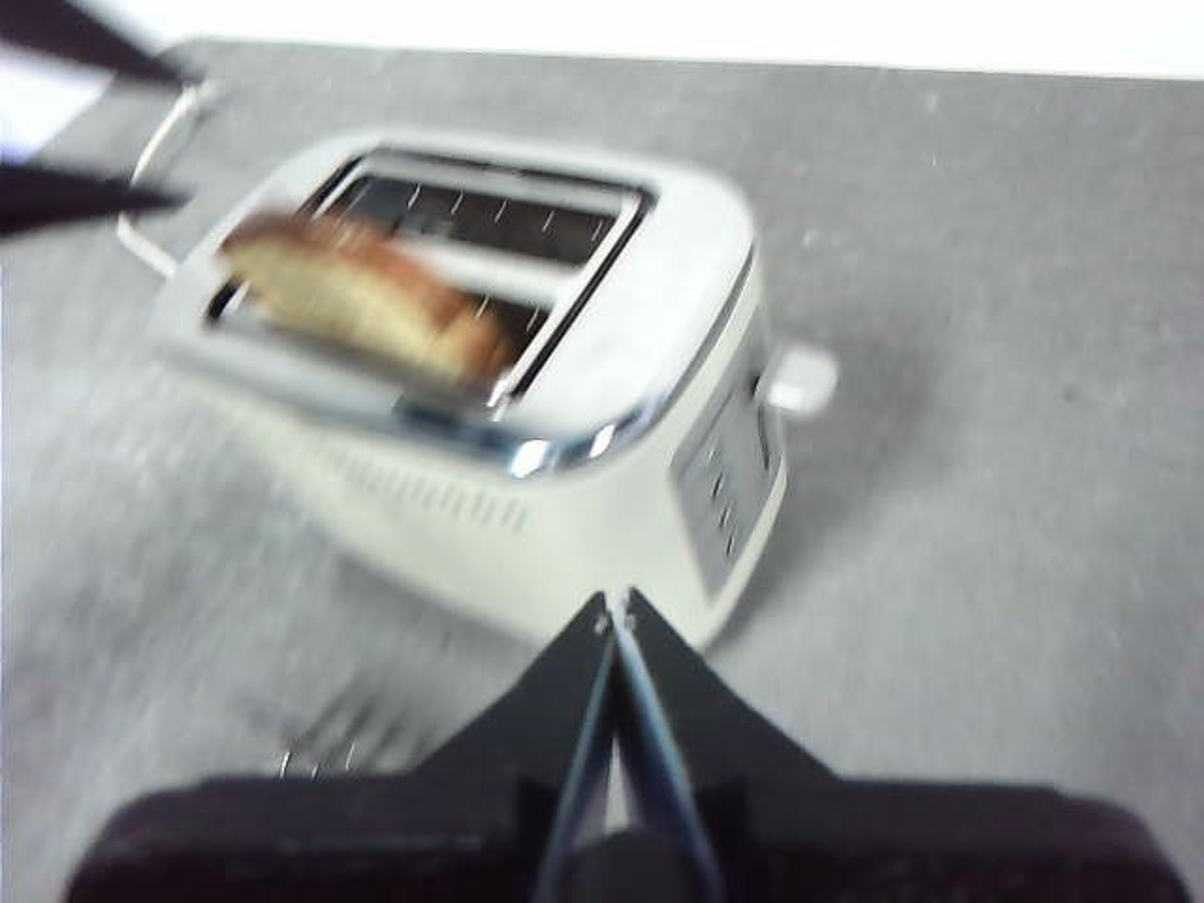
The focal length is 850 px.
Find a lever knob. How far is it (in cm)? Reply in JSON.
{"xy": [800, 377], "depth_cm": 31.9}
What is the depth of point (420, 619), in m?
0.45
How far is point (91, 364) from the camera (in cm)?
65.0
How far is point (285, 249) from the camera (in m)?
0.28
